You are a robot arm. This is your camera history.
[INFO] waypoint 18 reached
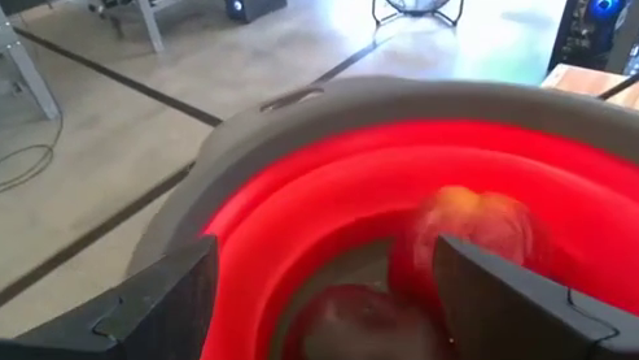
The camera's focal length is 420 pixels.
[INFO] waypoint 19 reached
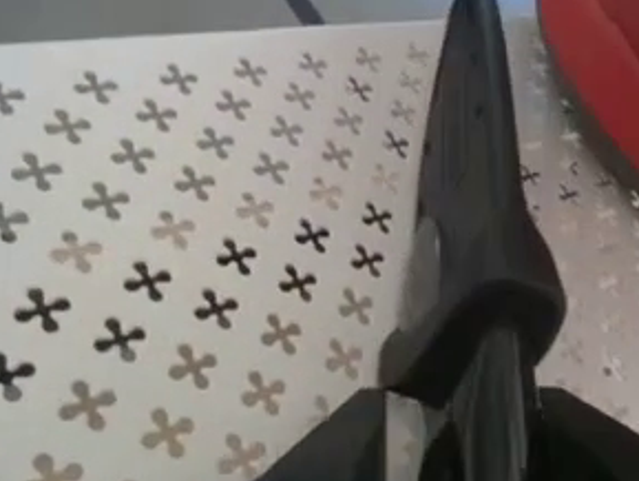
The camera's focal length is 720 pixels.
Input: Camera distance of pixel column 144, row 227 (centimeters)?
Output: approximately 12 cm
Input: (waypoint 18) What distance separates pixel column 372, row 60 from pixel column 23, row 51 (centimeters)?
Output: approximately 195 cm
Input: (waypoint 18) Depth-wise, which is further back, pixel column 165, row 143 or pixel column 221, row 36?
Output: pixel column 221, row 36
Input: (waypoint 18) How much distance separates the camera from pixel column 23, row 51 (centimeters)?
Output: approximately 215 cm
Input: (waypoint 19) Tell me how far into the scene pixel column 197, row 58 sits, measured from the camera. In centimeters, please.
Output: approximately 15 cm
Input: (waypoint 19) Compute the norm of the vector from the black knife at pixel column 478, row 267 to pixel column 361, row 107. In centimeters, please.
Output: approximately 7 cm
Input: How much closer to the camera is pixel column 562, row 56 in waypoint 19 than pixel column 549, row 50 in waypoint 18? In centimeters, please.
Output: 229 cm
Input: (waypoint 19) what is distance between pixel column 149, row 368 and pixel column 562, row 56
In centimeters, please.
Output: approximately 13 cm
